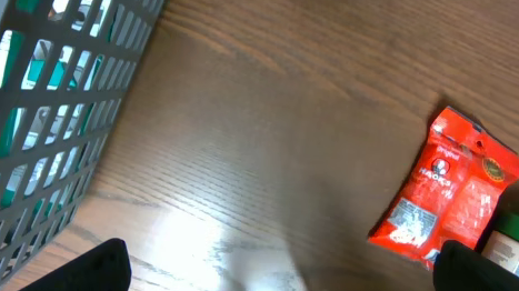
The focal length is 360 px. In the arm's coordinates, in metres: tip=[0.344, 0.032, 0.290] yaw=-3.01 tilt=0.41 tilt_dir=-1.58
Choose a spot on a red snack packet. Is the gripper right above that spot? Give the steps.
Red snack packet: at (468, 167)
Spot straight below the gripper: (261, 149)
Error right in the picture ≈ 0.214 m
Error up in the picture ≈ -0.012 m
Picture right, in the arm's axes = (cos(yaw), sin(yaw)) = (cos(-3.01), sin(-3.01)) = (-0.991, -0.131)
Picture up, in the arm's axes = (-sin(yaw), cos(yaw)) = (0.131, -0.991)
Move = error right × picture right + error up × picture up = 0.214 × (-0.991, -0.131) + (-0.012) × (0.131, -0.991) = (-0.214, -0.016) m
Goal = tip + move = (0.344, 0.032) + (-0.214, -0.016) = (0.130, 0.016) m
Distance to move = √((-0.214)² + (-0.016)²) = 0.215 m
Lined up (within 0.02 m)? 0.215 ≥ 0.02, so no
